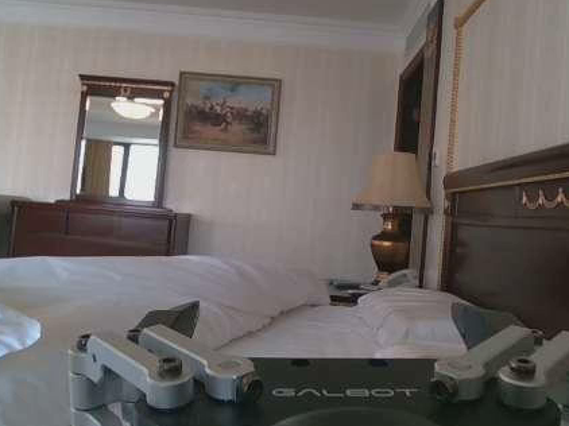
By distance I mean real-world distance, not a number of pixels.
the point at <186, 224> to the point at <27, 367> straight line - 3.17 m
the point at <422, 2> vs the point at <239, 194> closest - The point at <422, 2>
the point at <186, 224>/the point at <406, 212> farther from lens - The point at <186, 224>
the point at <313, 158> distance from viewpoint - 4.03 m
